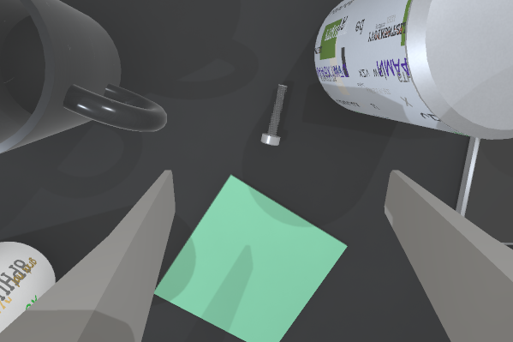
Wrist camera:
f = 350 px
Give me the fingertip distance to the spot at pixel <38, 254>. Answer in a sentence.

It measures 172 millimeters.

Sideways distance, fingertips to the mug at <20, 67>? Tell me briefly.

From here, 143 millimeters to the left.

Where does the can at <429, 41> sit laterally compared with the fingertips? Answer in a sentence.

It's 46 millimeters to the right.

